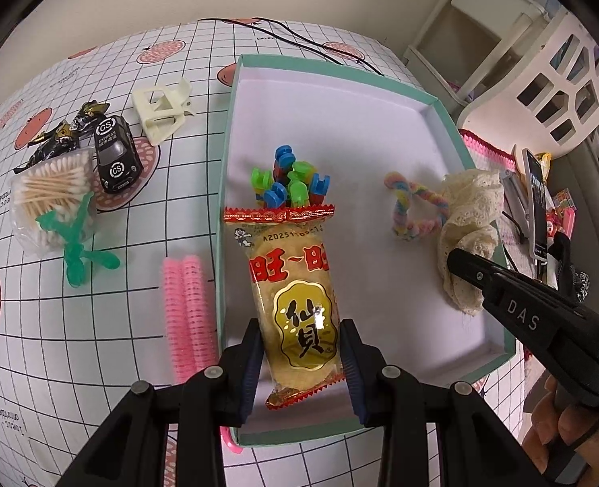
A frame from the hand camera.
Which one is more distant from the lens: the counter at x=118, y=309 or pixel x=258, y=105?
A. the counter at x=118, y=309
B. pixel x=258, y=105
B
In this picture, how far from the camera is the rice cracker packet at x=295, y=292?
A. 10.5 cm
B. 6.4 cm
A
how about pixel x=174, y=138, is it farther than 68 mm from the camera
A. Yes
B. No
A
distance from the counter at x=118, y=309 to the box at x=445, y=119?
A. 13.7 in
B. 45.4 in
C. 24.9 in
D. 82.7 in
A
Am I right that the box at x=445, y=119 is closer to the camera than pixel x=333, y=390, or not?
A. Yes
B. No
B
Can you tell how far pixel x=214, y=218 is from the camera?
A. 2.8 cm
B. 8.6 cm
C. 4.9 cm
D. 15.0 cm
D
